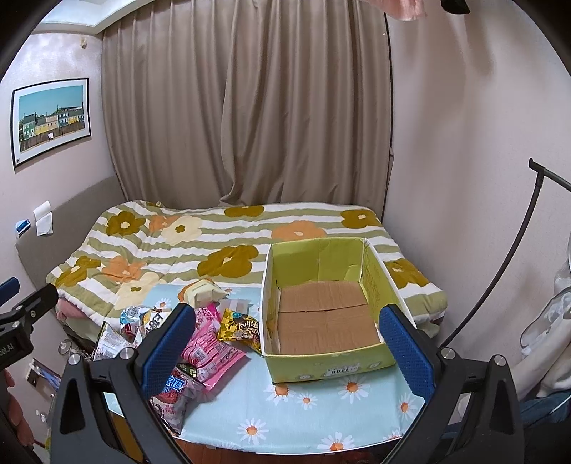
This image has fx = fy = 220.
Q: is the surface at x=237, y=266 further away than 50 cm from cam
A: Yes
Q: what is distance of the surface at x=356, y=131 to the camera
Roughly is fine.
A: Estimated at 137 cm.
Q: Which one is less deep in the scene, the surface at x=420, y=254 or the surface at x=329, y=367?
A: Should be the surface at x=329, y=367.
Q: Give the 3D distance separating the surface at x=237, y=266 and the surface at x=356, y=131. Roughly is fine.
A: Straight line: 122 cm.
Q: What is the range offset of the surface at x=343, y=166 behind the surface at x=468, y=260? Roughly is fine.
A: Roughly 81 cm farther from the camera.
Q: the depth at the surface at x=334, y=220? Roughly is fine.
A: Maybe 129 cm.
Q: The surface at x=468, y=260 and the surface at x=329, y=367: distance? Roughly is fine.
A: Somewhere around 80 cm.
